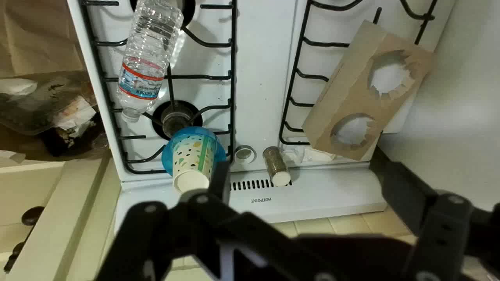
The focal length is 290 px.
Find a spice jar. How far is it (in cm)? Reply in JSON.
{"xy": [275, 163], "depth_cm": 59.6}
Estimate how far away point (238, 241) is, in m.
0.086
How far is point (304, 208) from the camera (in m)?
0.632
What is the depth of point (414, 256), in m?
0.076
